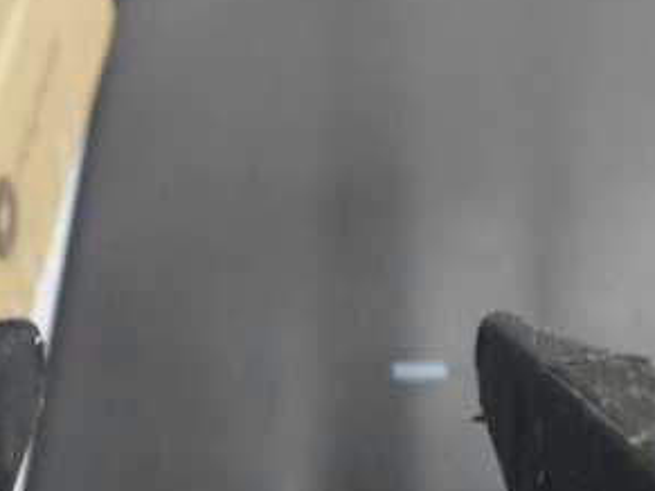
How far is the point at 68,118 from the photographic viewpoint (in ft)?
1.636

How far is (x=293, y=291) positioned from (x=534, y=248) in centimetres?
9.9

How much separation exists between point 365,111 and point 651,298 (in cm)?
15.6

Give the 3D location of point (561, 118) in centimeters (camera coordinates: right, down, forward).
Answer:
(10.3, -5.6, 63.3)

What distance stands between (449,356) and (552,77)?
0.589 feet

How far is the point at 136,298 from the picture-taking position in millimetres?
550

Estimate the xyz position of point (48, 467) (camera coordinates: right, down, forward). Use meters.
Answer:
(-0.097, 0.077, 0.495)

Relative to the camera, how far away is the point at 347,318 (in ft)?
1.787

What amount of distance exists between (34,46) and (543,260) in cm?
22.4

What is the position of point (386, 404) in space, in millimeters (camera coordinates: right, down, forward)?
(21, 57, 516)

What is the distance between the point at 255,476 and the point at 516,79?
24.8cm

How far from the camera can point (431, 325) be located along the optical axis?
1.780ft

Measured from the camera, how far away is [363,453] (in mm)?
500

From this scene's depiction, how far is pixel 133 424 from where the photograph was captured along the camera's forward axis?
50.8cm

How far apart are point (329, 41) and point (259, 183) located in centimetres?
10.4

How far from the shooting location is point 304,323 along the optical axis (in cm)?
54.3

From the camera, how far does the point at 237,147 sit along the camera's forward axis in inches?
24.19

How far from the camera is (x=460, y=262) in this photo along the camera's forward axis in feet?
1.859
